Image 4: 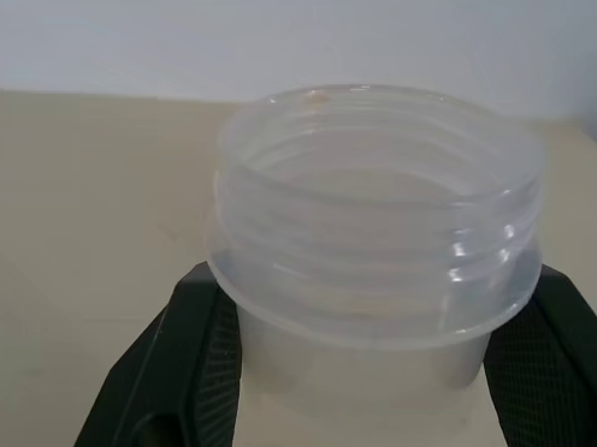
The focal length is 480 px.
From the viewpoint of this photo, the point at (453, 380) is 8 cm away.
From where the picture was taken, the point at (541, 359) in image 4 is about 7 cm away.
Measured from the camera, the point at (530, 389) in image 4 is 7 cm away.
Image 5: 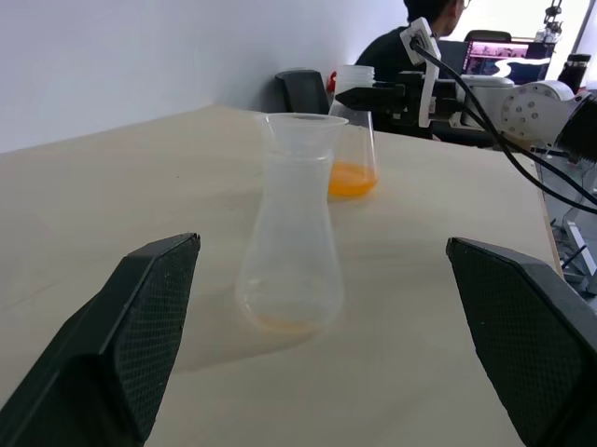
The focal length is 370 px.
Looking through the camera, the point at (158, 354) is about 7 cm away.
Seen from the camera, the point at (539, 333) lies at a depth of 6 cm.
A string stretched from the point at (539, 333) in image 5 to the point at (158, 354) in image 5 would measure 7 cm.
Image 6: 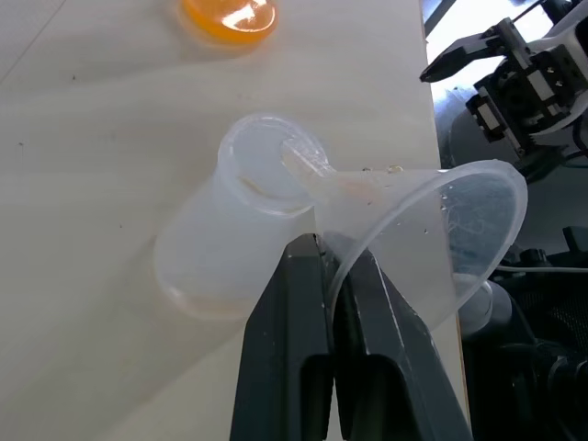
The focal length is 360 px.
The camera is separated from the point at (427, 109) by 43 cm.
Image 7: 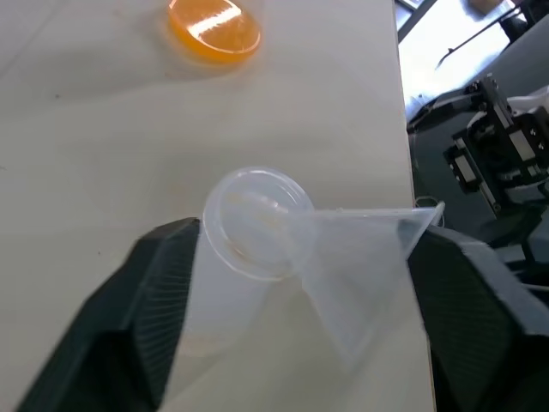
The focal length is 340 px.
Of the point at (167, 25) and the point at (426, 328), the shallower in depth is the point at (426, 328).
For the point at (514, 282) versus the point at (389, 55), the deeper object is the point at (389, 55).
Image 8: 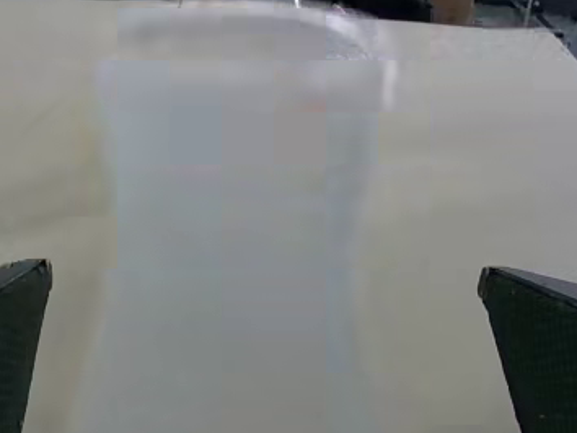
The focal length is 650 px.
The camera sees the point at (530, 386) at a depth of 9 cm.
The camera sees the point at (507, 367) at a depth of 10 cm.
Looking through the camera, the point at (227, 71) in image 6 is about 35 cm away.
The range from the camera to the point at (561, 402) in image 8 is 8 cm.
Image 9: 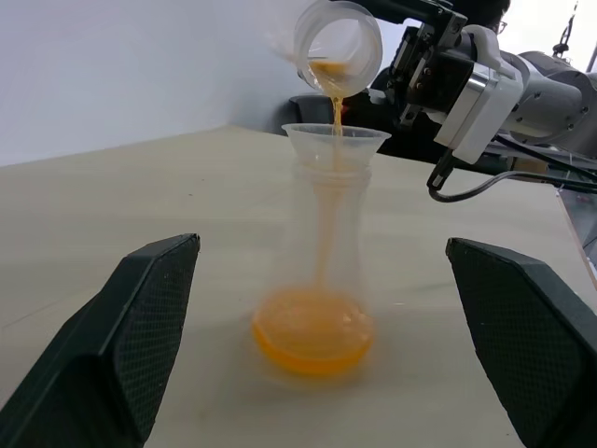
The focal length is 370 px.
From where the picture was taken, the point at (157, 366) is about 7 cm away.
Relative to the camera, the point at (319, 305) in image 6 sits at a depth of 6 cm.
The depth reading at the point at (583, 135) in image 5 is 33 cm.
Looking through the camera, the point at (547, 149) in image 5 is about 38 cm away.
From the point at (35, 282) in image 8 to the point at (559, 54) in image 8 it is 67 cm.
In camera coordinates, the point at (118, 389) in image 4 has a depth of 6 cm.
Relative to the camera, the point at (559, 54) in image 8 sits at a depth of 66 cm.
